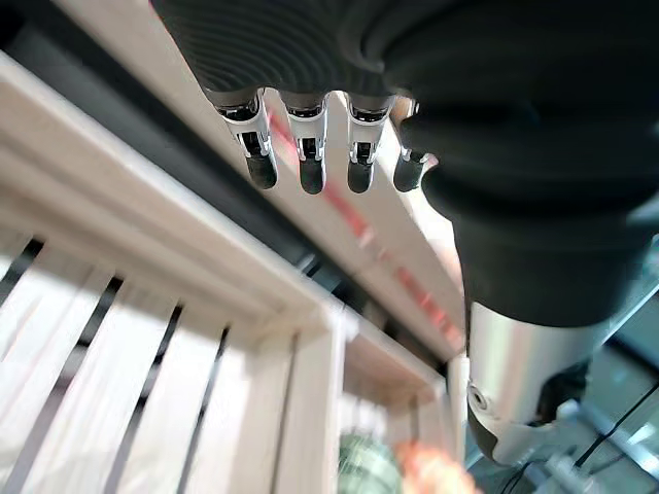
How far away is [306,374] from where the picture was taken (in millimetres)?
433

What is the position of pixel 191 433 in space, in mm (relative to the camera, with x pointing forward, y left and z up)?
(388, 174, -198)

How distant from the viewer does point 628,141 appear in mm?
50

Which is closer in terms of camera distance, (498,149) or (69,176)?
(498,149)

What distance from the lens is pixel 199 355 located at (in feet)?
1.378

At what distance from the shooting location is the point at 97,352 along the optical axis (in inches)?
12.74

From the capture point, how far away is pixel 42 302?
0.967 feet

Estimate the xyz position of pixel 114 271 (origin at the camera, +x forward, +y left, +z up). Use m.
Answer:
(0.355, 0.243, -0.004)

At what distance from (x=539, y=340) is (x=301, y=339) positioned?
0.404 m

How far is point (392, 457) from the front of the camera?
0.480 meters

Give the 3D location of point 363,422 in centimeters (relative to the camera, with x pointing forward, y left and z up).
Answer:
(72.0, -5.9, -34.3)

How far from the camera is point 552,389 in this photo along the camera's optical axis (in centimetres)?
9.0

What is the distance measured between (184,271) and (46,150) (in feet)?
0.570

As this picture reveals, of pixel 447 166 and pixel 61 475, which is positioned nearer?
pixel 447 166

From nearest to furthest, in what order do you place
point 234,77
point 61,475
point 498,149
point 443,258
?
point 498,149, point 234,77, point 61,475, point 443,258

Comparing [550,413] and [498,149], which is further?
[550,413]

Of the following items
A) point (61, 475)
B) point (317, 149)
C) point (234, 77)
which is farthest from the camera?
point (61, 475)

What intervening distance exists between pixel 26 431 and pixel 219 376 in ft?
0.651

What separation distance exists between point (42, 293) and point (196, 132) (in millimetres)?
204

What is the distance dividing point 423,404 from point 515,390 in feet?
2.439

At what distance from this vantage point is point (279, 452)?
0.392m

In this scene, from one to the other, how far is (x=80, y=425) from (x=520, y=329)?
37.9cm

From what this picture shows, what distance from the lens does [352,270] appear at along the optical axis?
478mm
